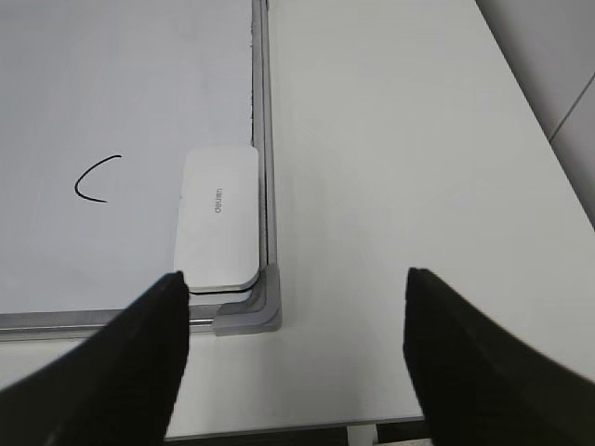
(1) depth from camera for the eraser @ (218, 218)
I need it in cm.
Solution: 34 centimetres.
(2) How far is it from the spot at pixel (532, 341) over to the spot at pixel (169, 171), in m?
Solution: 0.32 metres.
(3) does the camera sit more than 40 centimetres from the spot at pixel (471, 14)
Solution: Yes.
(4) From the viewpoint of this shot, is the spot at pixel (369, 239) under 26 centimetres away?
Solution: No.
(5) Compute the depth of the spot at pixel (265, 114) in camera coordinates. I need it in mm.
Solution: 448 millimetres.
